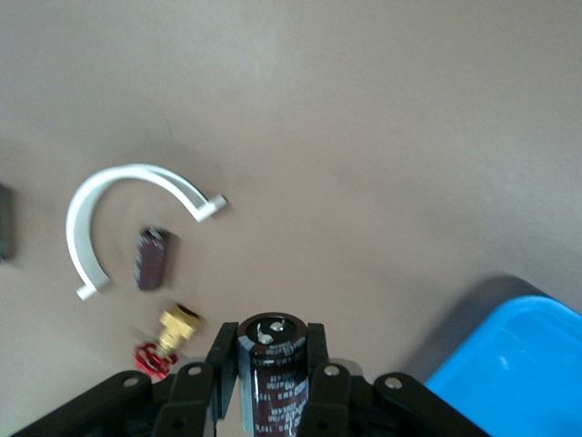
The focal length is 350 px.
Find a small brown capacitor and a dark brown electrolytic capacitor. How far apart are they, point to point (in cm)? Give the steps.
Small brown capacitor: pixel (151, 259), depth ≈ 35.3 cm
Dark brown electrolytic capacitor: pixel (272, 382), depth ≈ 13.7 cm
Difference across the image ≈ 13.7 cm
Depth difference = 35.3 − 13.7 = 21.6 cm
Straight-line distance = √(difference across the image² + depth difference²) = √(13.7² + 21.6²) = 25.6 cm
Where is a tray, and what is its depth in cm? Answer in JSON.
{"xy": [518, 364], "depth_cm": 34.8}
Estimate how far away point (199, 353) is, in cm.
40.9
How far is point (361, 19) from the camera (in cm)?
28.8
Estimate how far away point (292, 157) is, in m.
0.328
